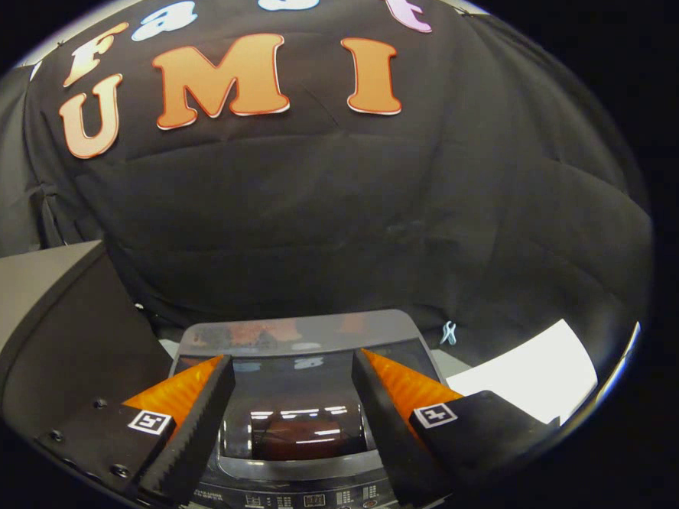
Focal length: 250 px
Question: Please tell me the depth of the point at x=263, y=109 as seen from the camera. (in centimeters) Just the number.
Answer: 52.4

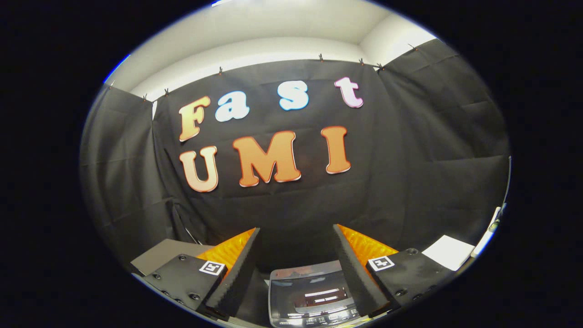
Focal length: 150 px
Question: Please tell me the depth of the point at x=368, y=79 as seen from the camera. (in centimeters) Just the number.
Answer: 88.3

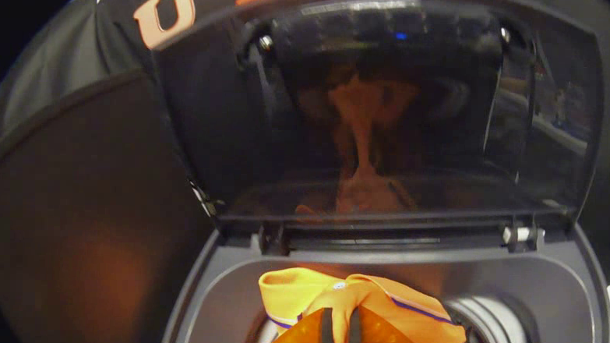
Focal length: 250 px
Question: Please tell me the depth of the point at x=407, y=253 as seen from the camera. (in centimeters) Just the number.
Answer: 21.1

